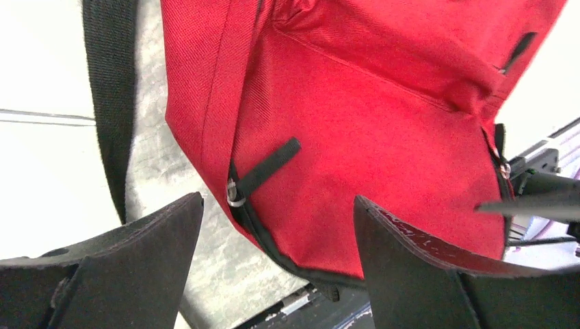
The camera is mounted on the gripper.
To reach the black strap at (109, 15), the hand has to go left.
The along-axis distance from the fingertips to the black strap at (109, 15) works out to 9.7 cm.
